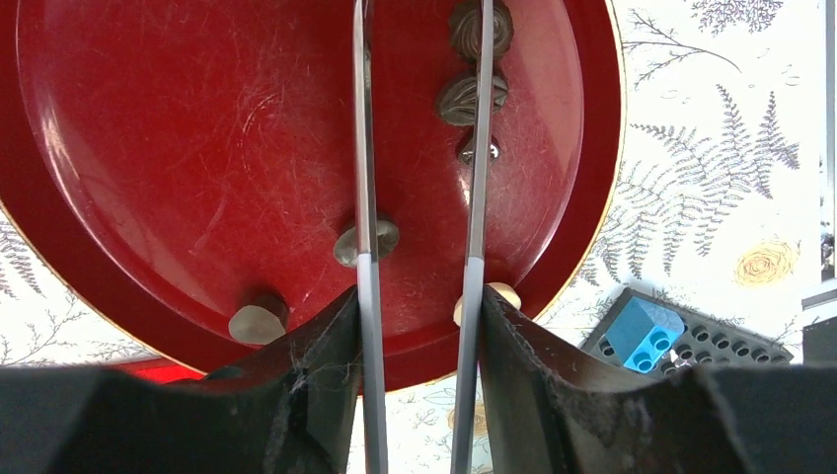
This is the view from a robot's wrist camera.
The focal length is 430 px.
Q: you're the gripper. is the small blue block less than 0.25 m from your fingertips?
A: Yep.
Q: you're the gripper. is the red tray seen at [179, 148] less than 0.4 m from your fingertips?
A: Yep.
